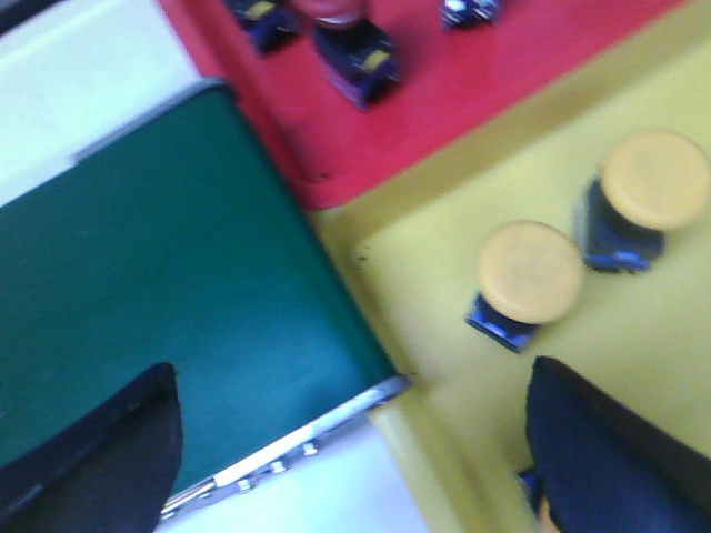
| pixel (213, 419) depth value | 21 centimeters |
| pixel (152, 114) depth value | 25 centimeters |
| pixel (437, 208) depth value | 29 centimeters |
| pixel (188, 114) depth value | 25 centimeters |
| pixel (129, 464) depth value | 9 centimeters |
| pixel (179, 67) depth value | 35 centimeters |
